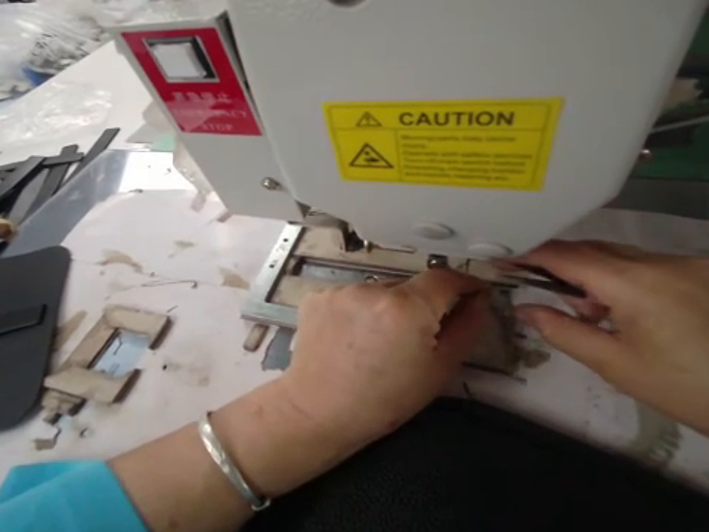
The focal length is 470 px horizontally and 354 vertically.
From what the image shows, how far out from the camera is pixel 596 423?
26.8 cm

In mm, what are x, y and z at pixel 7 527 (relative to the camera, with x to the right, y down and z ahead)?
(-137, 134, 191)

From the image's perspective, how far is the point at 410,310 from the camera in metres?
0.220

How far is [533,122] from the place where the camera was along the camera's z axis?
0.415ft

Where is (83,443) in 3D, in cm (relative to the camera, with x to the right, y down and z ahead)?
(-15.9, 13.5, 27.9)

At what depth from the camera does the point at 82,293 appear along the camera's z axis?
344 mm

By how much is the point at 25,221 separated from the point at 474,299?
0.427 m

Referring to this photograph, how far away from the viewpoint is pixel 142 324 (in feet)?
1.050

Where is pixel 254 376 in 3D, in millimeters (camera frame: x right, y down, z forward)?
(-63, 87, 297)

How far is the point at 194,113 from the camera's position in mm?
156

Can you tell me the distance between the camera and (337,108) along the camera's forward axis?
135 mm

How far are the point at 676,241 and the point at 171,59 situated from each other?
0.326 metres

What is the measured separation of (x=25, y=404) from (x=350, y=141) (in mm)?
303

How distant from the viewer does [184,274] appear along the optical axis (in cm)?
35.0

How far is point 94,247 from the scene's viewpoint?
1.222ft
